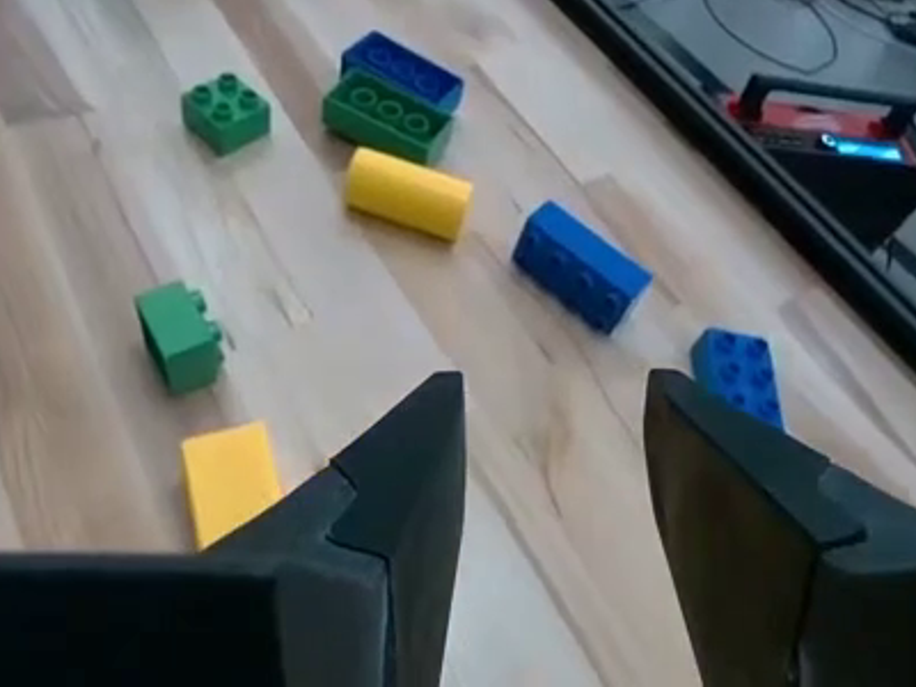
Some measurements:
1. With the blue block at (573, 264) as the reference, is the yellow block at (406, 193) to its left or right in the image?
Left.
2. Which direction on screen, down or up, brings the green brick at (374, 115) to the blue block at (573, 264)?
Down.
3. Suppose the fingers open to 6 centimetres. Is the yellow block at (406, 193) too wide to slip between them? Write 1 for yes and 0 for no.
0
